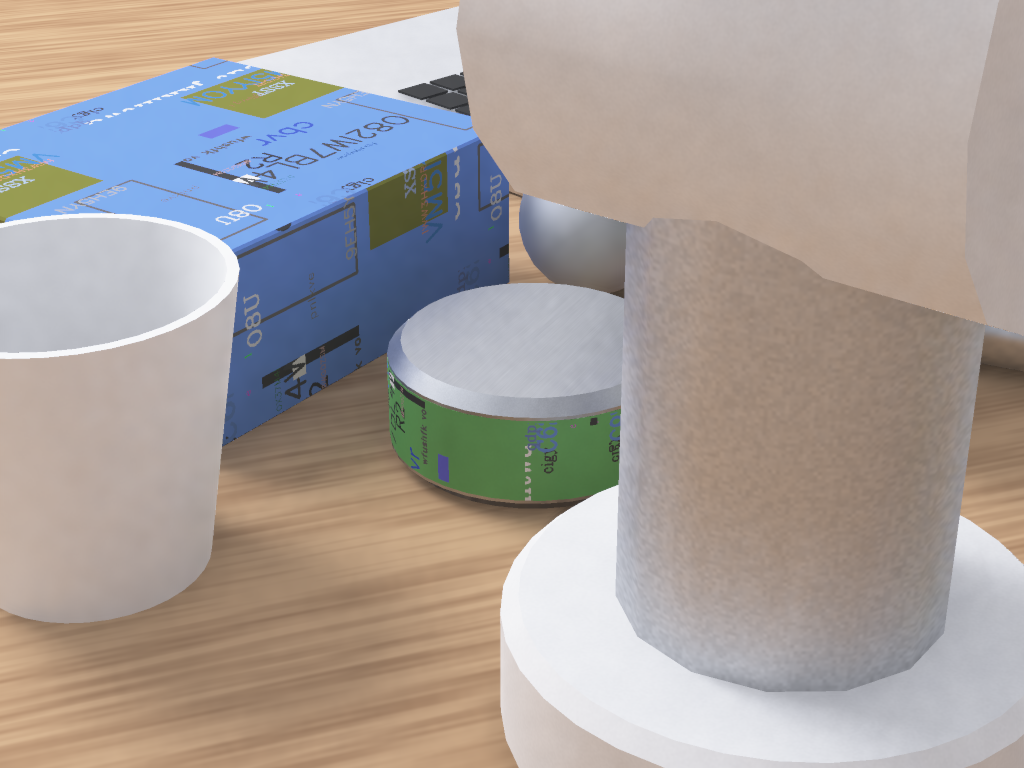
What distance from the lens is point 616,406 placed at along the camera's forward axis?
475 millimetres

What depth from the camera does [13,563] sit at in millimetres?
429

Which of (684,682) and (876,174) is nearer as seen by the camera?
(876,174)

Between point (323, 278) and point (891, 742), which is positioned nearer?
point (891, 742)

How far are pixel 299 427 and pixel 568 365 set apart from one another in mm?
92

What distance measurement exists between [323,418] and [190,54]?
402 mm

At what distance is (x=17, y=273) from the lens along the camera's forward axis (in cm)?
46.4

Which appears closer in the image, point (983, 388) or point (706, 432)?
point (706, 432)

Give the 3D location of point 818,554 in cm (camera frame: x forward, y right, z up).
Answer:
(34.1, 6.0, -3.3)

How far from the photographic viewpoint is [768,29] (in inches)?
11.22

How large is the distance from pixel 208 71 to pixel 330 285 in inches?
6.02

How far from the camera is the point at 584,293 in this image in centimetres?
53.2

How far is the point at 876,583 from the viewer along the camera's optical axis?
347 mm

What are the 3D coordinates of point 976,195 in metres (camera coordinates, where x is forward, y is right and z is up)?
(0.276, 0.074, 0.030)

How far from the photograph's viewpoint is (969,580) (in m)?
0.392

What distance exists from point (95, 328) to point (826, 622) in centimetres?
22.6

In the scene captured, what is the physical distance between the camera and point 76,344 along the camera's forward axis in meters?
0.475

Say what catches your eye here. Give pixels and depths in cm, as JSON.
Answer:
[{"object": "cup", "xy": [109, 410], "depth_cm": 40.4}, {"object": "box", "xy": [290, 204], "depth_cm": 53.1}]
